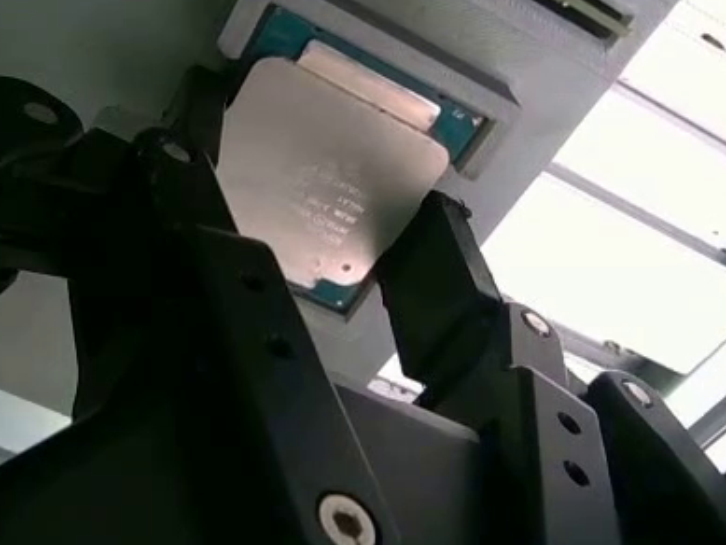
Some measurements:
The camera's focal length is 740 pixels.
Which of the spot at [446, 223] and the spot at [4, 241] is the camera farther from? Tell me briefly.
My answer is the spot at [446, 223].
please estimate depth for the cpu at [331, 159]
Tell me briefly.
Looks like 0.142 m.
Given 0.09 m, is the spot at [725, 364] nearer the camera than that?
no
